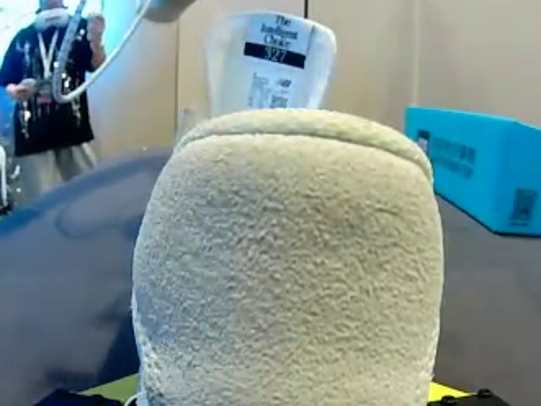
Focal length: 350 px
less depth (the point at 241,74 vs the point at 425,197) ... point at 425,197
less depth (the point at 79,45 vs the point at 360,352) ... point at 360,352
less depth (the point at 152,156 vs the point at 51,215) ... point at 51,215
camera-to-point at 22,329 distance (cm) ... 16.6
